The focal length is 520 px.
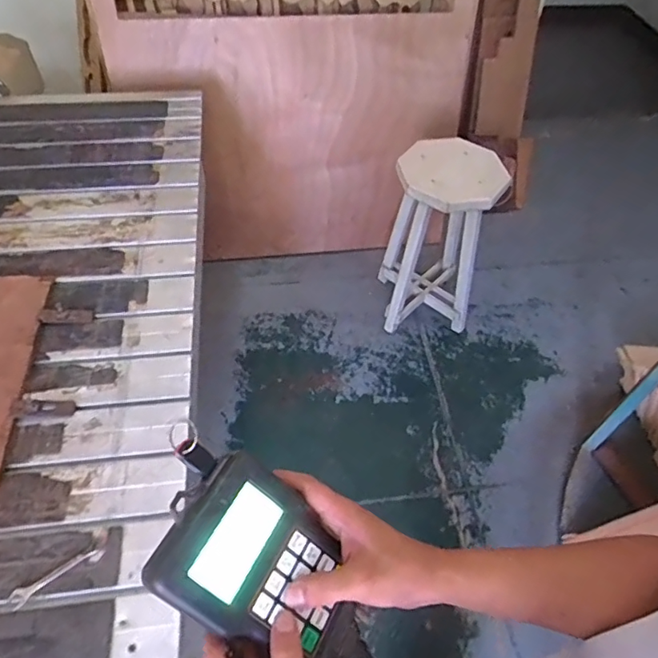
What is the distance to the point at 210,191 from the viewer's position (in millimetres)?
1977

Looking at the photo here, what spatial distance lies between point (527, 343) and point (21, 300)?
5.427ft

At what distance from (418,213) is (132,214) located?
84.5cm

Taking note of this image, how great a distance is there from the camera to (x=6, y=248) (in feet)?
3.66

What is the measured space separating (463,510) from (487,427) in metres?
0.31

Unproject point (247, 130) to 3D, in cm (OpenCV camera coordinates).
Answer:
(-29.5, -72.1, 187.1)

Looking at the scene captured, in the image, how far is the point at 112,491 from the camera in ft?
2.64

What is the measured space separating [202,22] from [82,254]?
0.95 meters

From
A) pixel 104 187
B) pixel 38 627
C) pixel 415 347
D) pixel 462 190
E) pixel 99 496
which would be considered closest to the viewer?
pixel 38 627

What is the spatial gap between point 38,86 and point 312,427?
54.81 inches

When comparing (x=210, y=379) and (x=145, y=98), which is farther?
(x=210, y=379)

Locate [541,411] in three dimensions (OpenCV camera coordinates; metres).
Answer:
(0.728, 0.281, 1.768)

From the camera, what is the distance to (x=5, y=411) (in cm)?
87.1

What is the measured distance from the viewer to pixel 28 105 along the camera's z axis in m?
1.44

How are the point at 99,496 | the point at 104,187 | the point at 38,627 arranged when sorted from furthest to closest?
the point at 104,187 → the point at 99,496 → the point at 38,627

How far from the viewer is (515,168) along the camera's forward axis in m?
2.28

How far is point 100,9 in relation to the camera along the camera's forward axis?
156.2cm

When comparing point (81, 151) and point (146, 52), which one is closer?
point (81, 151)

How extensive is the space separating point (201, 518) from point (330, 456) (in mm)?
1358

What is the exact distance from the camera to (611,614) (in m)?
0.40

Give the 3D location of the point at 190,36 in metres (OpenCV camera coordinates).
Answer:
(-0.437, -0.920, 1.622)

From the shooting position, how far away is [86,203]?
1210mm

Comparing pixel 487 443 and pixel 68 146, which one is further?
pixel 487 443
